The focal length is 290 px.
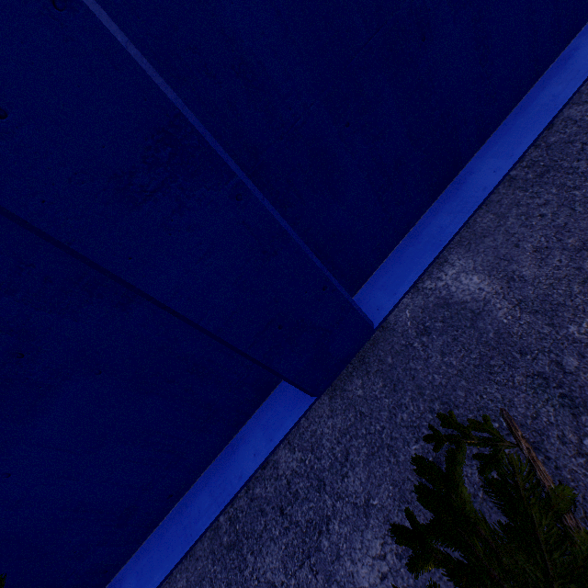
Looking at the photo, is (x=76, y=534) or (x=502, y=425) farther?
(x=76, y=534)

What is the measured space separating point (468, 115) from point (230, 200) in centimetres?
304

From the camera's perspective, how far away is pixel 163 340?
97.7 inches

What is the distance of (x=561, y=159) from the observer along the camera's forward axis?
2896 mm

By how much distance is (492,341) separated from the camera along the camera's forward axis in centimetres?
238

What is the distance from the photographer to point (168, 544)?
309 centimetres

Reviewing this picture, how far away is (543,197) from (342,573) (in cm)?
363

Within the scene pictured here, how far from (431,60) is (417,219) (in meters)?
1.50

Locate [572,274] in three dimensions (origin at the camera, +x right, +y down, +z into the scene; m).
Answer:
(2.19, -0.16, 2.31)

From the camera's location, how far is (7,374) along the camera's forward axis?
2018 millimetres

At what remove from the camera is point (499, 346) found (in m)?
2.33

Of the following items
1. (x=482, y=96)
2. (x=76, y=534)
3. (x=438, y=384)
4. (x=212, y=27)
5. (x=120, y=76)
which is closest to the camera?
(x=120, y=76)

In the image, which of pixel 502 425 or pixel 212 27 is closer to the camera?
pixel 212 27

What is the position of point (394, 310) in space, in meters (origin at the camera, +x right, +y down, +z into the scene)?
(1.05, 0.18, 3.07)

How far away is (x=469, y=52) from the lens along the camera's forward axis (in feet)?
9.56

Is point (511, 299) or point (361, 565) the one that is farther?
point (511, 299)

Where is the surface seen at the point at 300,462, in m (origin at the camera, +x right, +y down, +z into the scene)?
(0.07, 1.59, 2.78)

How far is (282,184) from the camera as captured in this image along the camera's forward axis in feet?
8.11

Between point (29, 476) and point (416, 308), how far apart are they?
3649 millimetres

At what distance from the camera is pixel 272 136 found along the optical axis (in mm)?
2281

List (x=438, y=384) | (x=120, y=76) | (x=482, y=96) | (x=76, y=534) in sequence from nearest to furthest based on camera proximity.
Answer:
(x=120, y=76) → (x=438, y=384) → (x=76, y=534) → (x=482, y=96)

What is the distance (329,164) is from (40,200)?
2076 millimetres

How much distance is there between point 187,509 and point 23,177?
11.2 ft
